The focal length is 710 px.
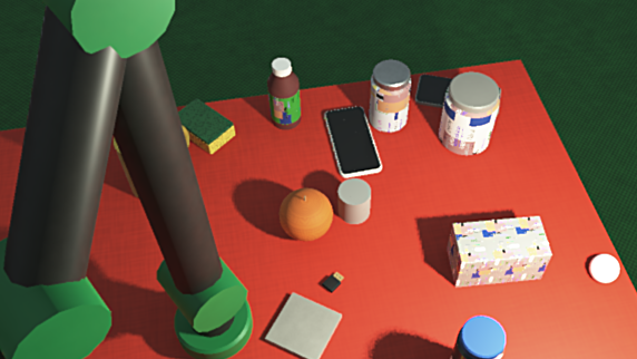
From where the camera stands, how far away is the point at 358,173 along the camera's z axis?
1.164 meters

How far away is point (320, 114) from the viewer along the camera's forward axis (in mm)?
1253

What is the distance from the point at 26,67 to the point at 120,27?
235.5 centimetres

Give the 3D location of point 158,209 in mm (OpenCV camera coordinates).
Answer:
(-159, 30, 721)

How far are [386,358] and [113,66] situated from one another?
608mm

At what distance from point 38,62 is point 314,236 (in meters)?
0.593

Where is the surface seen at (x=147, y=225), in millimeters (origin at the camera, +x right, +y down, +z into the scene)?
(-265, 72, 1121)

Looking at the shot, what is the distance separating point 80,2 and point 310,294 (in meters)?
0.643

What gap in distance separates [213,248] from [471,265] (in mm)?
378

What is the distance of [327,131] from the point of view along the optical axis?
1230mm

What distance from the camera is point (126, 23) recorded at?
52.0 cm

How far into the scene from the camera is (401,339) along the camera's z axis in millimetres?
995

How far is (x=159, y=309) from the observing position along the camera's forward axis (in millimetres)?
1035

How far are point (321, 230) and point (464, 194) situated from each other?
0.255m

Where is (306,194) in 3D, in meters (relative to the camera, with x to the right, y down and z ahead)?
(-0.017, 0.022, 1.059)

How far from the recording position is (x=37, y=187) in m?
0.537

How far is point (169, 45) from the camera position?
272.4 centimetres

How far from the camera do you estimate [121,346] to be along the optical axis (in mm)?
1003
